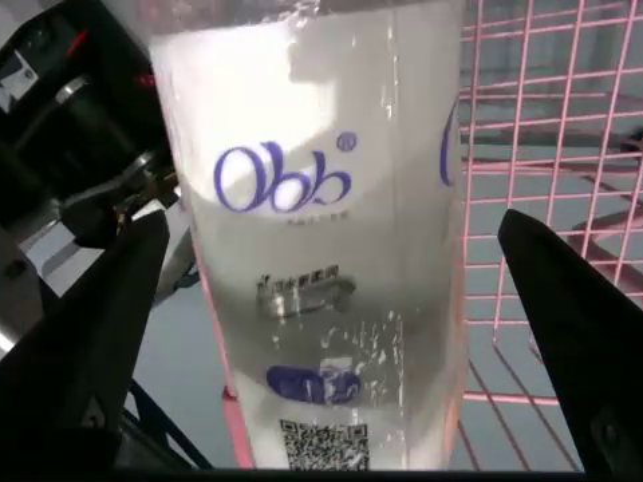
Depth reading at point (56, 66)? ~616 mm
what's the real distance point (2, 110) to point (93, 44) ~194 mm
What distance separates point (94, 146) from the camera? ~707 mm
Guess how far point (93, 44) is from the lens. ~610 mm
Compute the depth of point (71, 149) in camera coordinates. ~701 mm
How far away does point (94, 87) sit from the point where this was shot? ~652 mm
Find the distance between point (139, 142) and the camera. ~717 mm
